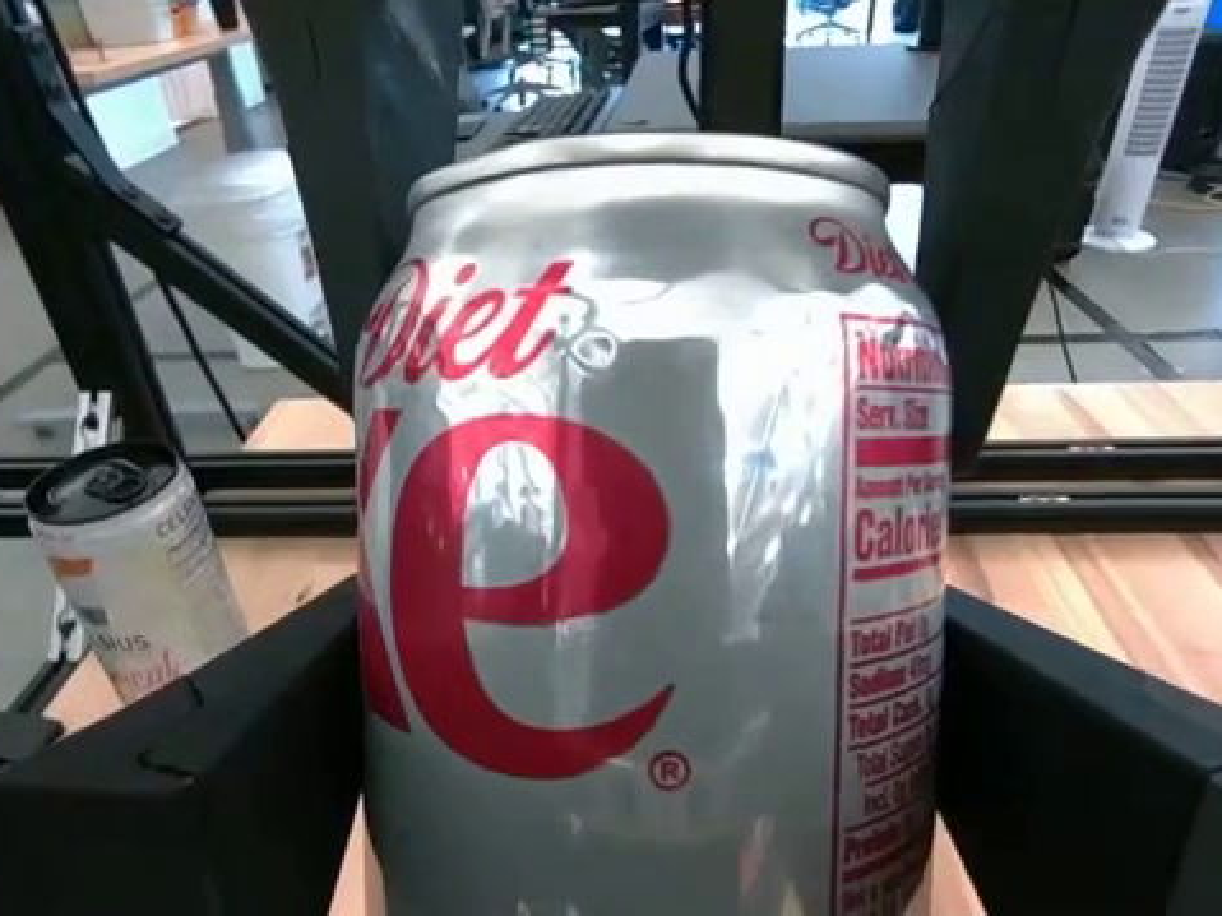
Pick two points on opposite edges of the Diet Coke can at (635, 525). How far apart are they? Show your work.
Physical size ≈ 5.7 cm
Edge pixels: (360, 525), (945, 525)
Size in the image = 945 − 360 = 585 px
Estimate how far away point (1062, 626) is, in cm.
42.1
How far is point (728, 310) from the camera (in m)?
0.071
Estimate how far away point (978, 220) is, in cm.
9.0
